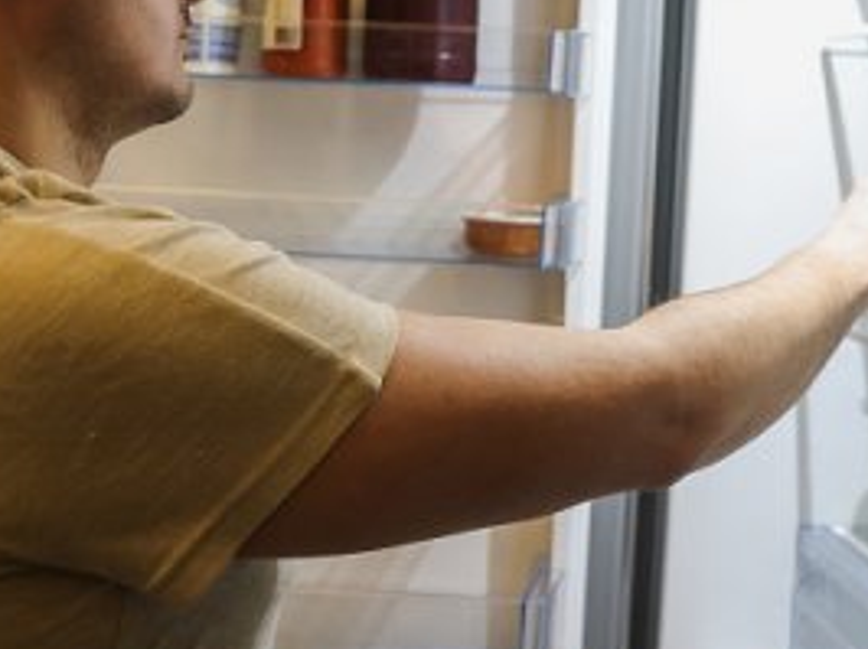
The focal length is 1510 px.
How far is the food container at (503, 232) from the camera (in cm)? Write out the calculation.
Opposite edges: (463, 235), (544, 235)
Physical size: about 8.2 cm
Size in pixels = 544 - 463 = 81 px
Distance from the camera = focal length * physical size / size in pixels = 1510 * 8.2 / 81 = 152.9 cm
